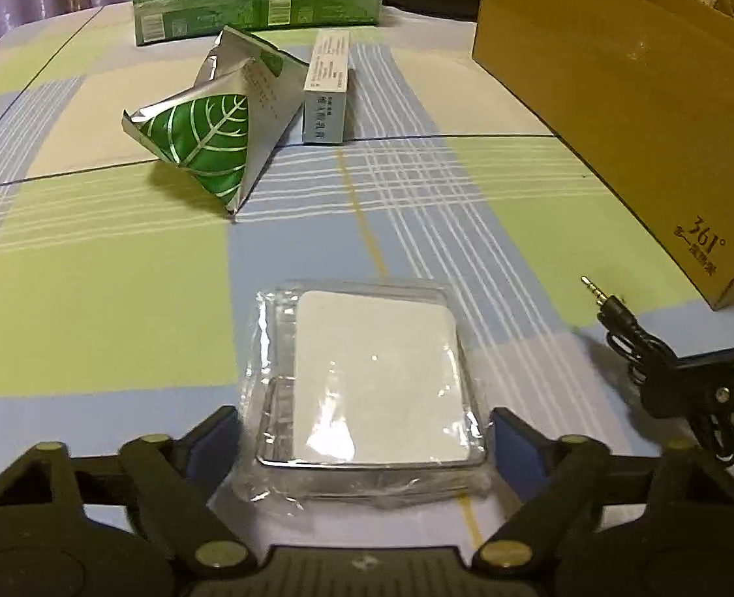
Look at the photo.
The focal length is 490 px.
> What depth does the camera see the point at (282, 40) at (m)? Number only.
0.43
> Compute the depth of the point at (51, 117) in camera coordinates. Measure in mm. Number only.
320
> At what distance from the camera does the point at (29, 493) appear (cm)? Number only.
7
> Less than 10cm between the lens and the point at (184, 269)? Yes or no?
no
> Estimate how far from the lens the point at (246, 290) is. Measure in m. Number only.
0.22
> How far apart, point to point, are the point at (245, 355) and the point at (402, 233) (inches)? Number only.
4
